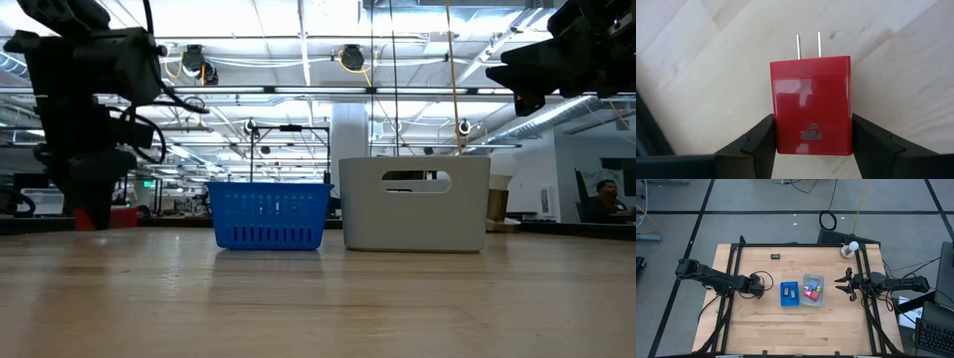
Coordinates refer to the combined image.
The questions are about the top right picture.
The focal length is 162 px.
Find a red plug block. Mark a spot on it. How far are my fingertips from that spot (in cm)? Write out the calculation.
Where the fingertips would meet: at (811, 119), depth: about 11.0 cm
Red plug block: at (811, 112), depth: about 9.0 cm
Ahead = object depth - fingertip depth = 9.0 - 11.0 = -2.0 cm
Right of the fingertips: about -0.2 cm
Down from the fingertips: about -0.8 cm
Total distance = sqrt(ahead^2 + right^2 + down^2) = sqrt((-2.0)^2 + (-0.2)^2 + (-0.8)^2) = 2.2 cm
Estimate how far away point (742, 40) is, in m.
0.137
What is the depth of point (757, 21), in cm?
13.3
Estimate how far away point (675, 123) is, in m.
0.163
